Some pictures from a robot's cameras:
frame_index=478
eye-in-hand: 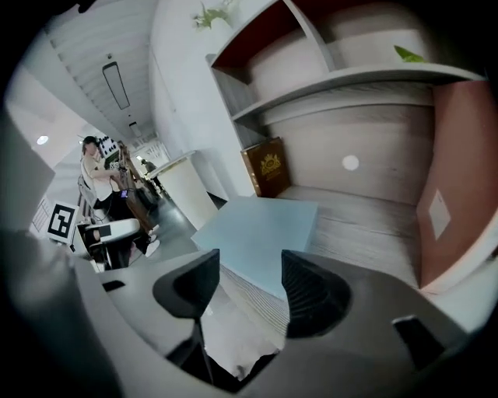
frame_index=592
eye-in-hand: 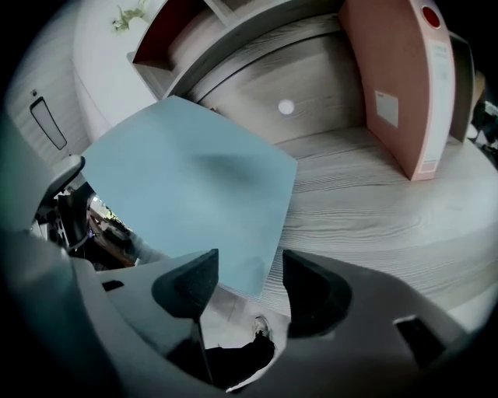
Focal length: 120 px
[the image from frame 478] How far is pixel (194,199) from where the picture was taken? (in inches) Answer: 36.5 inches
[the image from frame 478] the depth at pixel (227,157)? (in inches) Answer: 31.9 inches
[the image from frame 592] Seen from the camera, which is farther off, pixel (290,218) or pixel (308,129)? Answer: pixel (308,129)
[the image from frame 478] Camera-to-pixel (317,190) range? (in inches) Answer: 16.4 inches
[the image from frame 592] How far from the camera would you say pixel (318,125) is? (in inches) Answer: 12.4 inches
